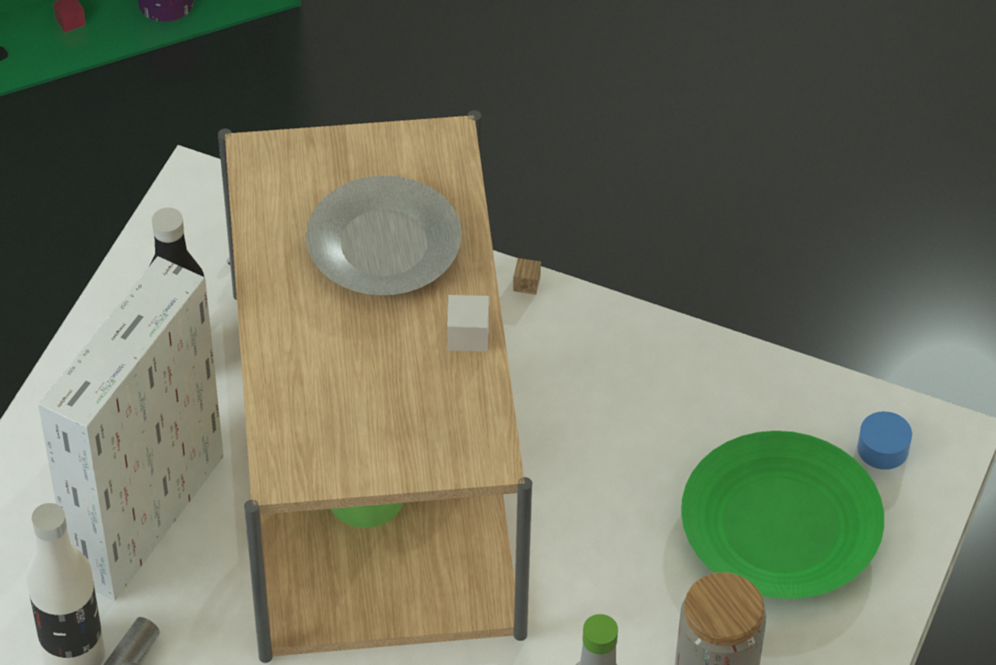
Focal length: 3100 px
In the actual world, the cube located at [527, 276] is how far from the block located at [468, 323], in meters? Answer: 0.38 m
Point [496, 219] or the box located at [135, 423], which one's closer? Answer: the box located at [135, 423]
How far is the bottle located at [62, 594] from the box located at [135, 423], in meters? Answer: 0.17 m
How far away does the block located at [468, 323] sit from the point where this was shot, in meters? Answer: 2.84 m
